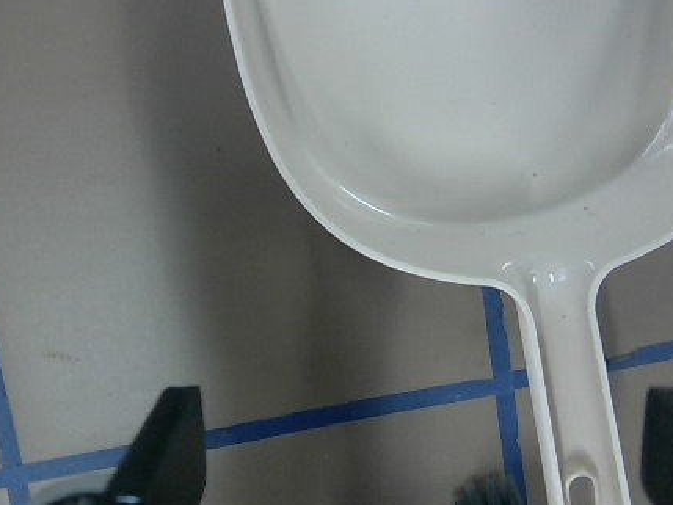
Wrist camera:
**How far away from the viewer does the surface at (607, 85) sit?**
I'd estimate 330 millimetres.

**Check whether the distance from the camera to the surface at (361, 209) exceeds 200 millimetres.**
Yes.

**What depth does the camera see the surface at (196, 91) at?**
The depth is 324 millimetres.

**distance camera the surface at (593, 223)**
Roughly 310 millimetres from the viewpoint.

**what is distance of the surface at (356, 160) to the camera**
Maybe 325 millimetres.

